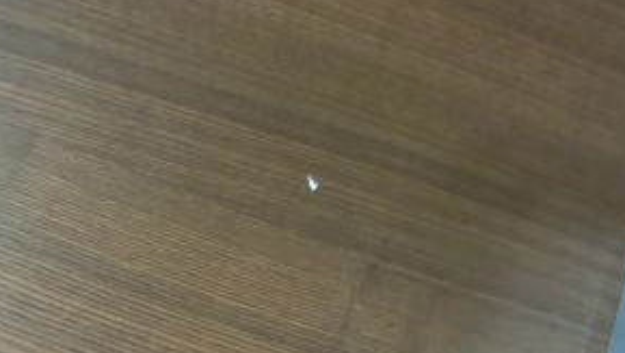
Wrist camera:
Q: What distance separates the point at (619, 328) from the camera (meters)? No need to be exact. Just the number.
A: 0.37
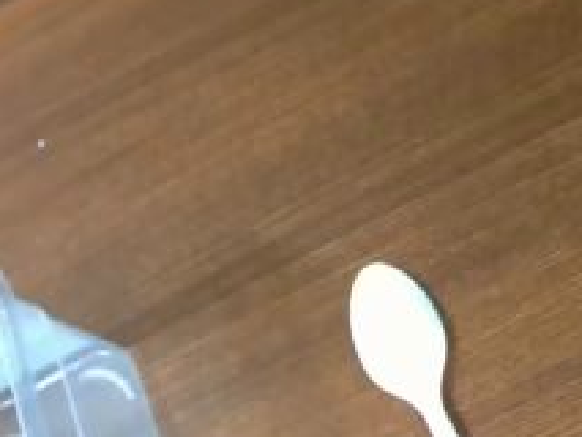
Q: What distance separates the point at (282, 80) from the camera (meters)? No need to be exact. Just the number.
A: 0.44
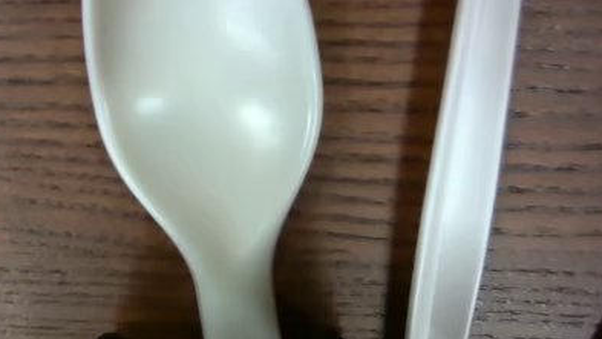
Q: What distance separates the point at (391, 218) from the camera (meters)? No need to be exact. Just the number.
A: 0.09
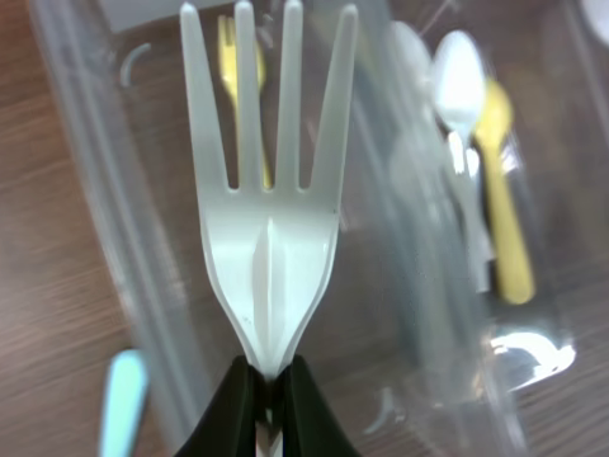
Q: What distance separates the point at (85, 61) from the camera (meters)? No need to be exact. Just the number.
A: 0.25
